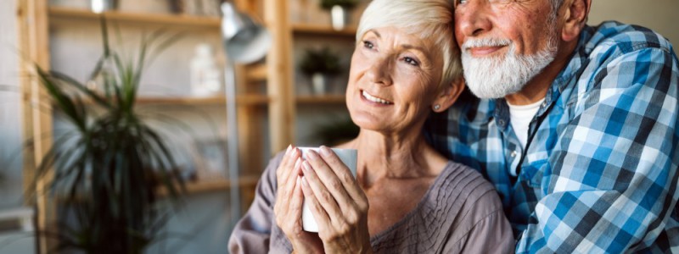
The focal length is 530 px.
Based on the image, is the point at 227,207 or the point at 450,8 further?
the point at 227,207

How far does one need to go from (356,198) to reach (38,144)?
2305 mm

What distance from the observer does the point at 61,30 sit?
2959 mm

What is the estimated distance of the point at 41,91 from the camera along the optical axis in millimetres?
2611

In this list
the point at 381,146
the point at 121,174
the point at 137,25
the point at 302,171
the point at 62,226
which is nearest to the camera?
the point at 302,171

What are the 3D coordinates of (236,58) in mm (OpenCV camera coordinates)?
(-557, -369, 2863)

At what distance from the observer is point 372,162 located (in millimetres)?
1331

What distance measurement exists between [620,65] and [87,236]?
218 centimetres

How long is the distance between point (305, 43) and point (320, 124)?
60 cm

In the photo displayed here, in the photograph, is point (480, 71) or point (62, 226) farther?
point (62, 226)

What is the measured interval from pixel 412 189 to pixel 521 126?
0.31 meters

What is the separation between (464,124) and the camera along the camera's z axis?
142 cm

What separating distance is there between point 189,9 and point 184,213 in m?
1.29

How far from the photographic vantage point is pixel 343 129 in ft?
11.8

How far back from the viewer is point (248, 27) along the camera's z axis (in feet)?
9.09

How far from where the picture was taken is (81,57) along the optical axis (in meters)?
3.03

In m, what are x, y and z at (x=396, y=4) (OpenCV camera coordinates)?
(0.13, -0.28, 1.22)

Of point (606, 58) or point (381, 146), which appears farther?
point (381, 146)

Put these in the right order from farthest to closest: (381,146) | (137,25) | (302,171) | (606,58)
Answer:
(137,25), (381,146), (606,58), (302,171)

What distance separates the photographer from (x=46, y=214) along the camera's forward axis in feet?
8.71

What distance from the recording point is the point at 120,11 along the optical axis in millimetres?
3021

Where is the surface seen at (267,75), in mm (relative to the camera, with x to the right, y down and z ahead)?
(-467, -334, 3451)

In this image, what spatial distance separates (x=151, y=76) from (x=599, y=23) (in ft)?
8.72
